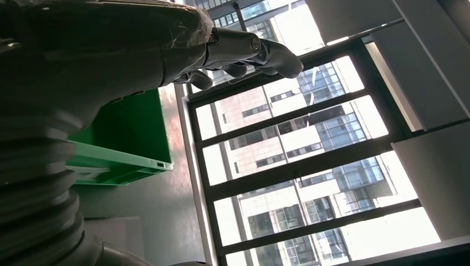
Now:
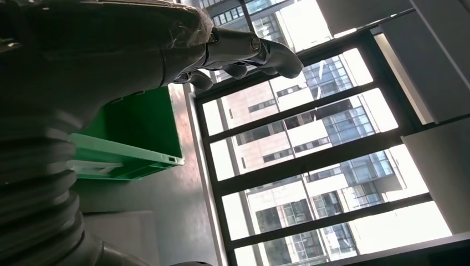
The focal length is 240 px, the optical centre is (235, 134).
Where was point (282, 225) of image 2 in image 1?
[275, 231]
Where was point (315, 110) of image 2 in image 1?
[307, 115]
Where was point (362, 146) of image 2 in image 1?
[353, 152]
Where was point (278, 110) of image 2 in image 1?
[271, 115]
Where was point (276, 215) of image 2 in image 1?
[268, 220]
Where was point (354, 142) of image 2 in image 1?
[346, 148]
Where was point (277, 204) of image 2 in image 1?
[269, 209]
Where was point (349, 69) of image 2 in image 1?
[341, 76]
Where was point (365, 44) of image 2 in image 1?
[357, 52]
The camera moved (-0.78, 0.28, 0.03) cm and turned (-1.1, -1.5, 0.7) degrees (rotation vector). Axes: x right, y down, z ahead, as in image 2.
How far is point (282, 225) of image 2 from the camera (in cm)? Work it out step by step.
Match in image 1: (275, 231)
Lens distortion: small
Without the rotation = (275, 231) rotated by (1.1, 1.5, -0.7) degrees = (282, 226)
Shift in y = 226 − 225 = 1 px, too small to triangulate
Estimated depth ≈ 252.7 cm
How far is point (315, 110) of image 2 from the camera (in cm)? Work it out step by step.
Match in image 1: (307, 115)
Lens distortion: small
Without the rotation = (307, 115) rotated by (1.1, 1.5, -0.7) degrees = (314, 109)
Shift in x = 314 − 315 = -1 px, too small to triangulate
Estimated depth ≈ 262.9 cm
